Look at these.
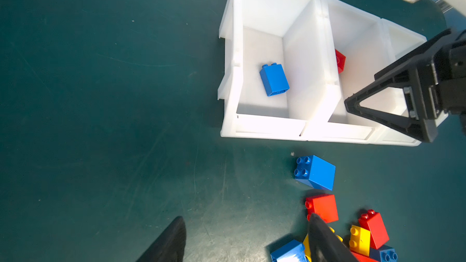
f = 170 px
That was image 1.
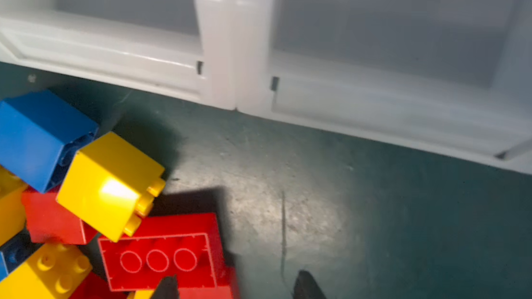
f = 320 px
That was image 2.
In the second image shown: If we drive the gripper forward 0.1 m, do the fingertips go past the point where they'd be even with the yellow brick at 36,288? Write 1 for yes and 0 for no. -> 1
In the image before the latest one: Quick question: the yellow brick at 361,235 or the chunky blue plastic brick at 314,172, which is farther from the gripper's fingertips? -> yellow brick
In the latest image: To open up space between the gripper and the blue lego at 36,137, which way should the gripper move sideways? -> right
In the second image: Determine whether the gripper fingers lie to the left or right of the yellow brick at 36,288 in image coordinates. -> right
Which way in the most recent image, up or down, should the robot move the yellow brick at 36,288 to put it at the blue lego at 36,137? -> up
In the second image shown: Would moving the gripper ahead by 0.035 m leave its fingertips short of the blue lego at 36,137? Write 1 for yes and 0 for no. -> 1
